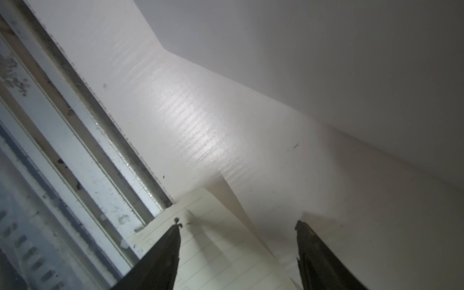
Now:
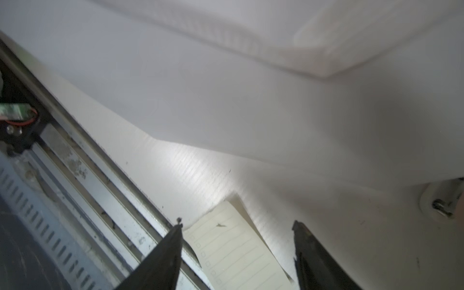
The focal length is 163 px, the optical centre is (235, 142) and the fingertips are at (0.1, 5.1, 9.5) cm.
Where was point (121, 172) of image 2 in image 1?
[93, 101]
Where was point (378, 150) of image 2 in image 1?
out of view
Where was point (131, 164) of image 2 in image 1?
[111, 90]
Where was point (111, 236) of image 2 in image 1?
[73, 200]
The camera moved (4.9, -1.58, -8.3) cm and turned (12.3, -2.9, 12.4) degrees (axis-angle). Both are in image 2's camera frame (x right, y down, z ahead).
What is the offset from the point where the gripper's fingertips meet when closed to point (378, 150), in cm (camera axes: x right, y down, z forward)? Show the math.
Match in image 1: out of view, so can't triangulate
Estimated depth: about 16.0 cm
Right of the camera = (x - centre x) * depth / focal length = (378 - 235) * 16.0 / 163 = 14.0 cm
Down from the camera = (y - centre y) * depth / focal length = (150 - 142) * 16.0 / 163 = 0.8 cm
Offset = (right, down, depth) - fingertips = (14.0, 0.8, 16.0) - (0.1, 5.1, 9.5) = (13.9, -4.3, 6.5) cm
Between the fingers? no
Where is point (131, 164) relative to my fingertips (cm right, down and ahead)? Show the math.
Match in image 1: (111, 90)
Lens distortion: small, but non-square pixels can throw off triangulation
Estimated depth: about 19.6 cm
Right of the camera = (x - centre x) * depth / focal length = (131 - 235) * 19.6 / 163 = -12.5 cm
Down from the camera = (y - centre y) * depth / focal length = (164 - 142) * 19.6 / 163 = 2.6 cm
Offset = (right, down, depth) - fingertips = (-12.5, 2.6, 19.6) - (0.1, 5.1, 9.5) = (-12.6, -2.5, 10.1) cm
Between the fingers? no
